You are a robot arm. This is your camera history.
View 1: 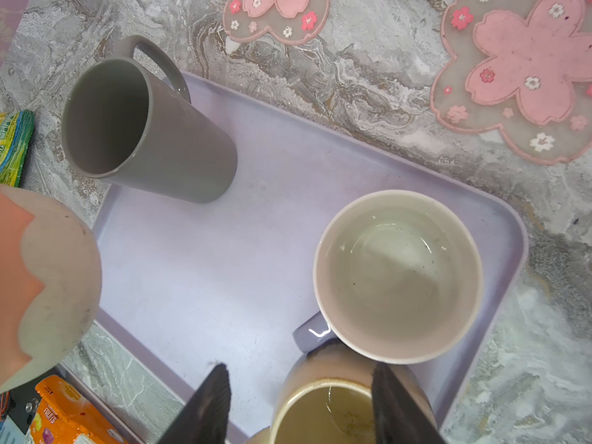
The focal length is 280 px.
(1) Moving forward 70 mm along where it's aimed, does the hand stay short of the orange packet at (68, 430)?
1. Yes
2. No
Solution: 1
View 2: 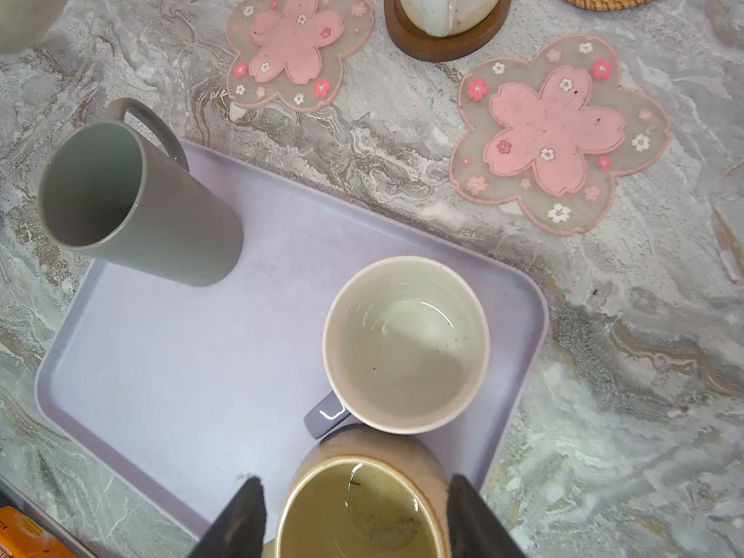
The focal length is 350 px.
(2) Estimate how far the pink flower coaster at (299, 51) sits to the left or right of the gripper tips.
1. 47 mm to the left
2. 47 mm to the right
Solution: 1
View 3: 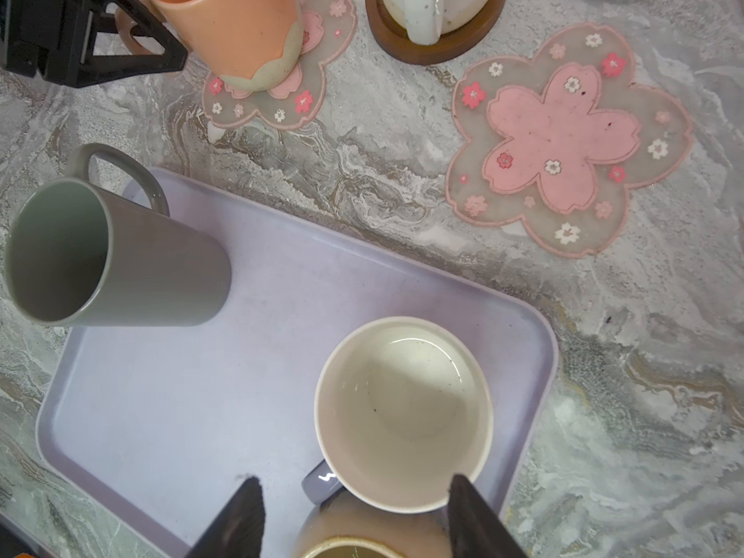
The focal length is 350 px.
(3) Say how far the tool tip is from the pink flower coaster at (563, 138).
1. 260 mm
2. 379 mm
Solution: 1
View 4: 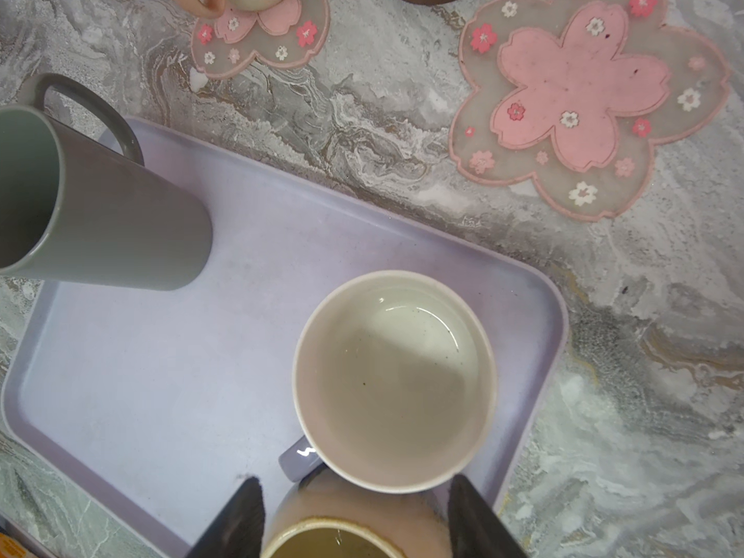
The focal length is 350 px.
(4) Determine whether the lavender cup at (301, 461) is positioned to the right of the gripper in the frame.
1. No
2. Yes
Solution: 1
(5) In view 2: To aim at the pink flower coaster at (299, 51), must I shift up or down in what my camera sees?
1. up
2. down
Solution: 1
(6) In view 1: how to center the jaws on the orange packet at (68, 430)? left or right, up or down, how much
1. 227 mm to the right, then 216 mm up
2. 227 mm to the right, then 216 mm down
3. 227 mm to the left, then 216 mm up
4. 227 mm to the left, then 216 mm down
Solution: 4
